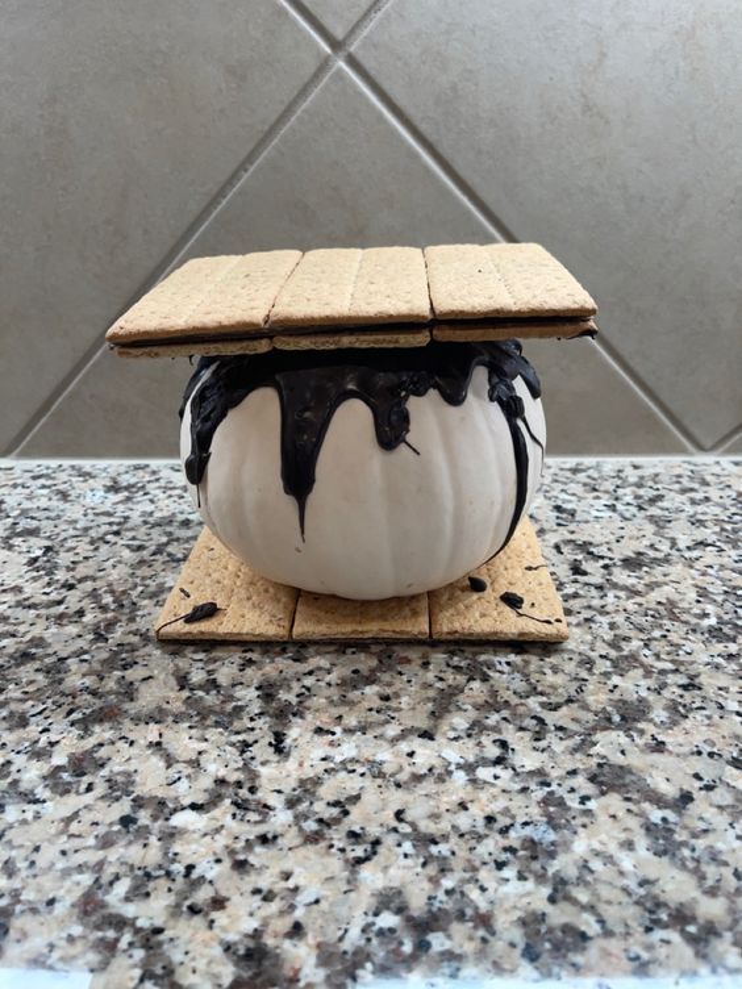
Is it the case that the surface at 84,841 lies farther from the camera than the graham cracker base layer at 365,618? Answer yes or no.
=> no
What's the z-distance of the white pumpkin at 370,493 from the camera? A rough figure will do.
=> approx. 55 cm
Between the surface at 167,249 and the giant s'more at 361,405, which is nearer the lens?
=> the giant s'more at 361,405
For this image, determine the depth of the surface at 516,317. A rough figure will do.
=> approx. 52 cm
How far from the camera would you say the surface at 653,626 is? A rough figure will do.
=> approx. 61 cm
